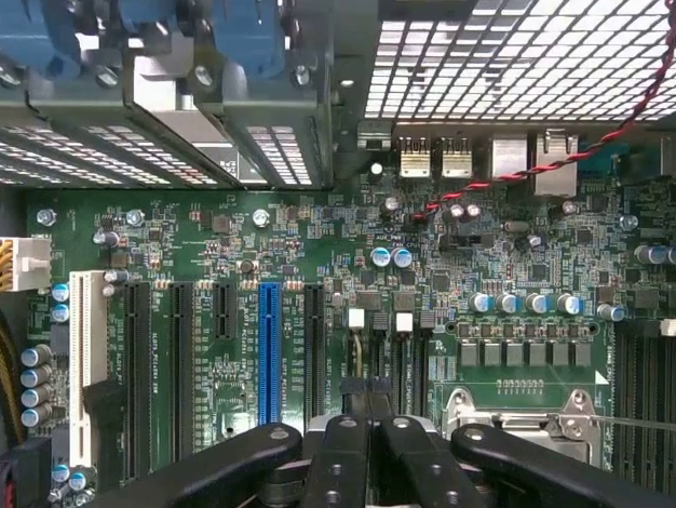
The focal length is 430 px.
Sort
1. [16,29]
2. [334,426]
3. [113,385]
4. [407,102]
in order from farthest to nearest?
1. [113,385]
2. [407,102]
3. [334,426]
4. [16,29]

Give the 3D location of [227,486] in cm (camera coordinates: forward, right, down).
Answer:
(8.4, -2.2, 4.7)

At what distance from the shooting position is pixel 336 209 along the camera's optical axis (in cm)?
19.9

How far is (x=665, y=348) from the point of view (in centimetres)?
19.4

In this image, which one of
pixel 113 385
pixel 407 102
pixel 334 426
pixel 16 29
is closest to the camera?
pixel 16 29

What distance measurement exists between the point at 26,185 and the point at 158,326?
0.086m

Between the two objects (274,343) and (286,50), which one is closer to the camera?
(286,50)

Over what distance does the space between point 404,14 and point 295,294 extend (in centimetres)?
14.3

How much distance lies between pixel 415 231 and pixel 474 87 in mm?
81

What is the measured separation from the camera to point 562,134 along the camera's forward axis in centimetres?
16.8

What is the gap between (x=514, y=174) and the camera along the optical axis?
0.169 m

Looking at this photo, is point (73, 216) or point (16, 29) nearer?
point (16, 29)

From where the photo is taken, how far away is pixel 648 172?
7.12 inches

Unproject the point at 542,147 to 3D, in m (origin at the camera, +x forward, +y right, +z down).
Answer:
(0.168, 0.081, -0.042)

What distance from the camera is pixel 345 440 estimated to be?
0.097 meters

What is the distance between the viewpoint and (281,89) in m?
0.089

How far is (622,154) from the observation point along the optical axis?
192 millimetres

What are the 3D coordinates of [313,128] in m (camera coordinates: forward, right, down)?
(0.107, -0.006, -0.031)

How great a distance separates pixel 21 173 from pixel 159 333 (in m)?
0.086

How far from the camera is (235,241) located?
19.8 cm

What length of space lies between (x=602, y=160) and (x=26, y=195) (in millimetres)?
267

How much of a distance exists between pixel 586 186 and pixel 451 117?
0.290ft

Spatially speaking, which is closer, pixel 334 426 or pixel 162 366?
pixel 334 426
